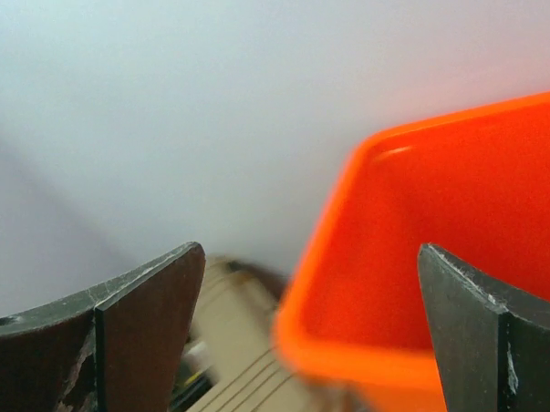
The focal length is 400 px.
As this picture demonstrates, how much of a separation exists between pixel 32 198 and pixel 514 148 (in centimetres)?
82.5

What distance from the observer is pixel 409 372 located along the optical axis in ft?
0.750

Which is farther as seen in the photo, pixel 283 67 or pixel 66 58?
pixel 66 58

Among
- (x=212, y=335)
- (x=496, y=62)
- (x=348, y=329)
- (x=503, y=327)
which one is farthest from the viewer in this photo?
(x=212, y=335)

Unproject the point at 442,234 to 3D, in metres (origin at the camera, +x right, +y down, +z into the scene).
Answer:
(0.223, 0.038, 0.503)

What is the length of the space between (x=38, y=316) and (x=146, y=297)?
0.026m

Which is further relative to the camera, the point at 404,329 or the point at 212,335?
the point at 212,335

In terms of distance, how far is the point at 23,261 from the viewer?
2.564 feet

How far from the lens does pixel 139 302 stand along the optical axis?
103mm

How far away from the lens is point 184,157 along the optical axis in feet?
2.171

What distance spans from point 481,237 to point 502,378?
464 millimetres

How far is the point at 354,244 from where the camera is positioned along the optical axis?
390 mm

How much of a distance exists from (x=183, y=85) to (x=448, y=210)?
395 millimetres

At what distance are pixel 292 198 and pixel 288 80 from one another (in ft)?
0.640

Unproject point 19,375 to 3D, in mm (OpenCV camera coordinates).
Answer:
(-39, 26, 66)

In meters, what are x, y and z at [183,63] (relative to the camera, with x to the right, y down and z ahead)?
(-0.119, -0.190, 0.542)

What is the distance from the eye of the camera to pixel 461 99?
41.5 cm

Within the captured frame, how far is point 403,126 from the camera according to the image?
0.446 m

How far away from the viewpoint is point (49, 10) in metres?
0.574

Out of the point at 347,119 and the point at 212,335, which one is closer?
the point at 347,119

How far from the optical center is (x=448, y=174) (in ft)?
1.462

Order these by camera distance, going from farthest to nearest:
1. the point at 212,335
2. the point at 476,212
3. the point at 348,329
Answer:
the point at 212,335
the point at 476,212
the point at 348,329

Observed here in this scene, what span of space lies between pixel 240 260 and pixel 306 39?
46.4 centimetres
